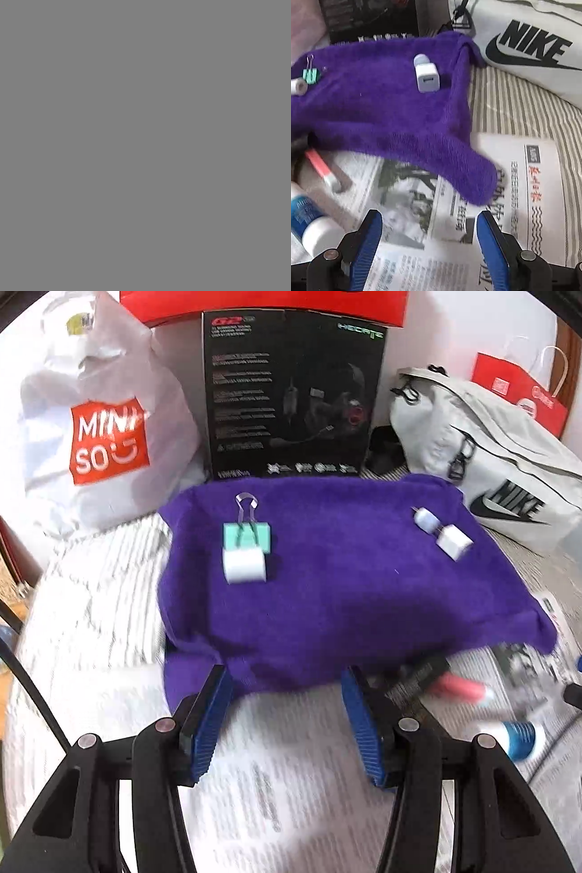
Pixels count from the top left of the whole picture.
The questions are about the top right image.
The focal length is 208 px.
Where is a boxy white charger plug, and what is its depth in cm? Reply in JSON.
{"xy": [428, 75], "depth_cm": 23.5}
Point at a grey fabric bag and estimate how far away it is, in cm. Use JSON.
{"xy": [560, 33], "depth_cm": 17.3}
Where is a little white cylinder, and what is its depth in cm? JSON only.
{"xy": [421, 59], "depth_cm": 26.9}
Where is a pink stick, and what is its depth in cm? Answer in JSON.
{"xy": [320, 165], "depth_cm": 18.7}
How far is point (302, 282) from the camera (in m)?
0.061
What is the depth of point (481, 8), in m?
0.217
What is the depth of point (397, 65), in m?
0.302
